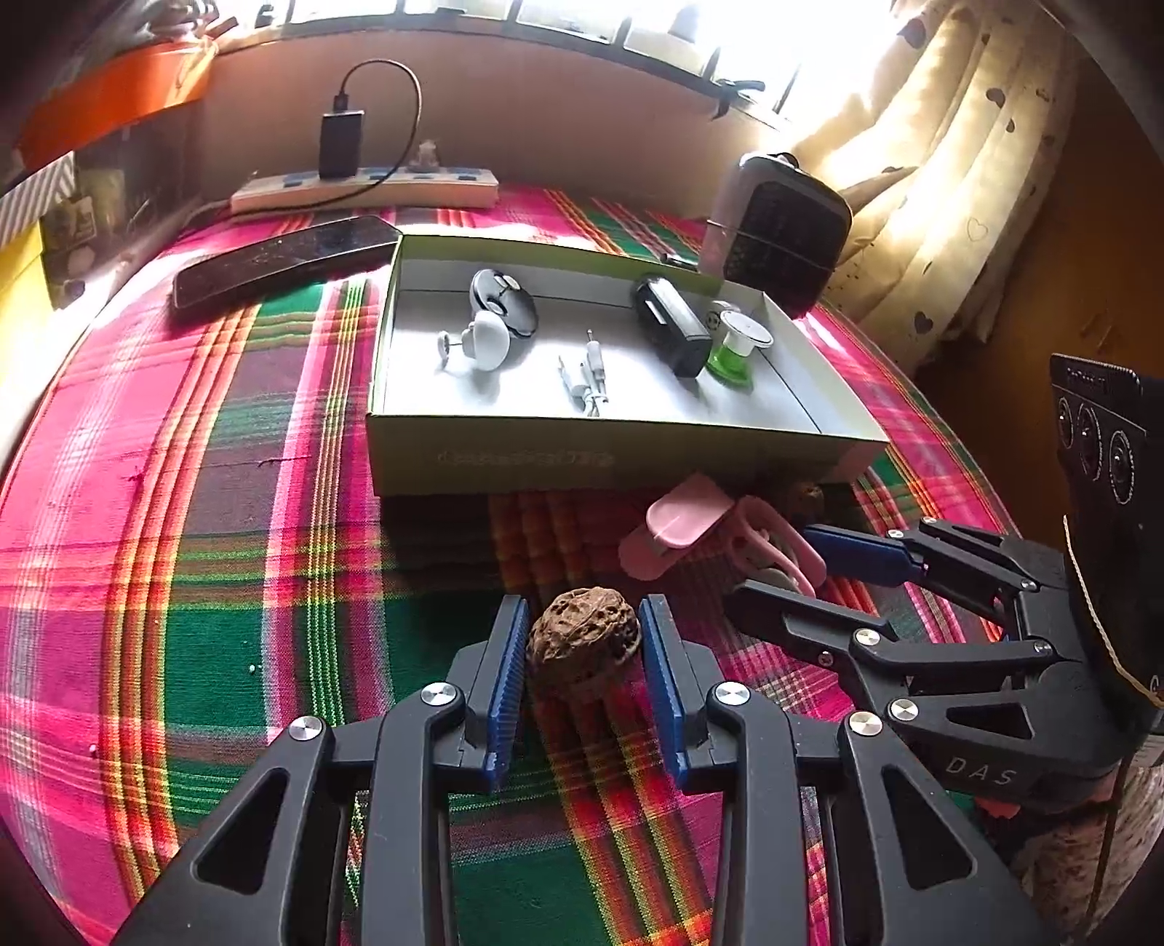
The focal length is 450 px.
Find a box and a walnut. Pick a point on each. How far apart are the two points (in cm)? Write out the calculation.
Box: at (455, 428), depth ≈ 12.0 cm
Walnut: at (580, 648), depth ≈ 10.1 cm
Difference in the image plane ≈ 6.5 cm
Depth difference = 12.0 − 10.1 = 1.9 cm
Total distance = √(difference in the image plane² + depth difference²) = √(6.5² + 1.9²) = 6.8 cm
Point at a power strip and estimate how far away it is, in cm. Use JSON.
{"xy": [463, 188], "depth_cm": 32.4}
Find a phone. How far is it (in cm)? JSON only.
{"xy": [357, 244], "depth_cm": 22.6}
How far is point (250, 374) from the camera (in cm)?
15.5
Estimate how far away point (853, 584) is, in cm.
17.6
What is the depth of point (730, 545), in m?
0.16
